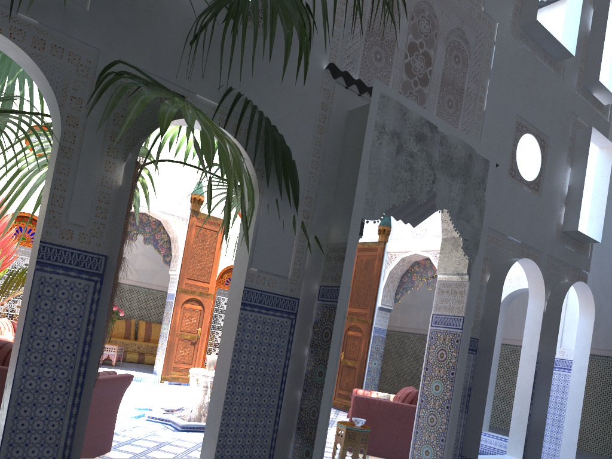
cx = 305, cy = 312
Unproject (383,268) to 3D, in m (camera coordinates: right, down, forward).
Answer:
(1.12, -0.63, 7.52)

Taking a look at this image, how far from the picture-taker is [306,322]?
3.14 meters

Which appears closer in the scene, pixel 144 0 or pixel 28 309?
pixel 28 309

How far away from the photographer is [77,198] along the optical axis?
7.55 feet

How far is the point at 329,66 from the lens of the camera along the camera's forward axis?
10.1ft

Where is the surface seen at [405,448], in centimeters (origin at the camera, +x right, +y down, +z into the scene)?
(89, 122, 469)

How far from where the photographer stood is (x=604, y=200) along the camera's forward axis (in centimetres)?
509

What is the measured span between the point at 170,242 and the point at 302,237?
5.08 meters

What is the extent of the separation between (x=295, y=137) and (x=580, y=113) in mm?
3405

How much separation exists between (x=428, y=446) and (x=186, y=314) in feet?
15.6

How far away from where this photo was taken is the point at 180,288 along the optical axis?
7.46 meters

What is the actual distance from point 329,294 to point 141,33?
1.63m

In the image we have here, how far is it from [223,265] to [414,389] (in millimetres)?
4078

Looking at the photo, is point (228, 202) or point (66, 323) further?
point (66, 323)

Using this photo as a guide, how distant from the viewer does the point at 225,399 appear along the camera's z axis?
2.82 m

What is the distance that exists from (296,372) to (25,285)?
153 cm

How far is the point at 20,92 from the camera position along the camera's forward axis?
298cm

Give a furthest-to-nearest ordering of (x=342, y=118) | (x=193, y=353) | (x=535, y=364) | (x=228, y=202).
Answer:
(x=193, y=353) → (x=535, y=364) → (x=342, y=118) → (x=228, y=202)

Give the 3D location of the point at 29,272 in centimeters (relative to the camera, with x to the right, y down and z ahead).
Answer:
(-114, -17, 216)

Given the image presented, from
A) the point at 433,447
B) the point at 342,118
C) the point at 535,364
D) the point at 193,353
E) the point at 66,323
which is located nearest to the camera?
the point at 66,323

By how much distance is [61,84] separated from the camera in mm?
2243

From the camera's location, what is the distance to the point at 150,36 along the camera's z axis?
2.45 metres

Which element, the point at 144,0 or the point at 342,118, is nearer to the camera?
the point at 144,0
